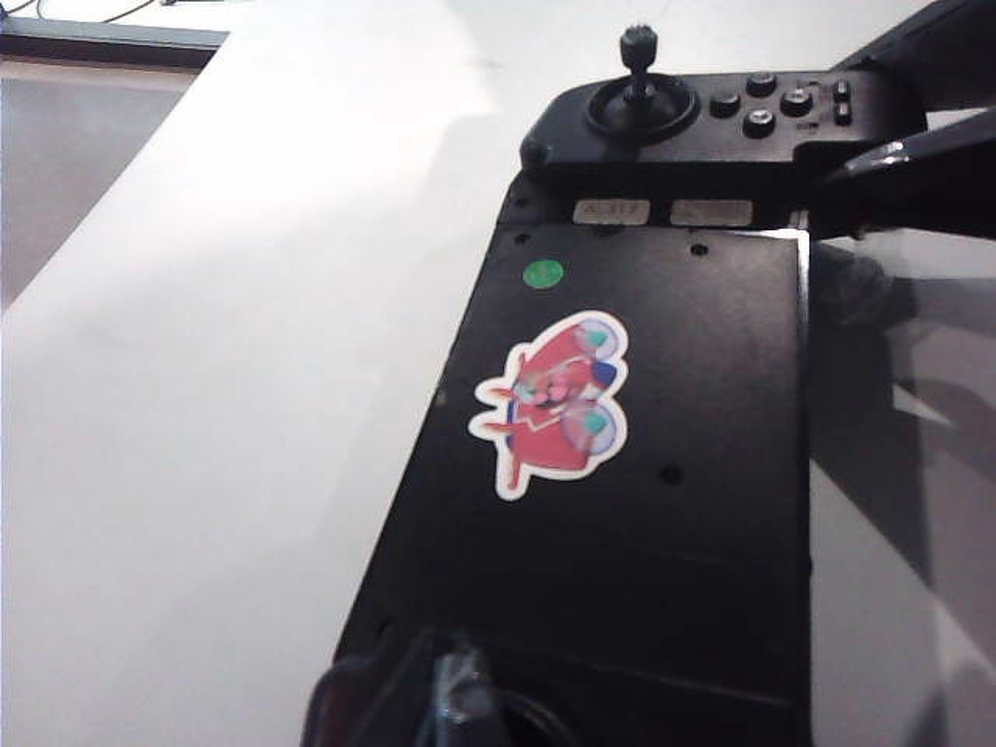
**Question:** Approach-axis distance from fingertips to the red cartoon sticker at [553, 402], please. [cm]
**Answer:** 6.7 centimetres.

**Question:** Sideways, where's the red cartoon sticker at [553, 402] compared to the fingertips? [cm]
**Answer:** Right by 1.8 centimetres.

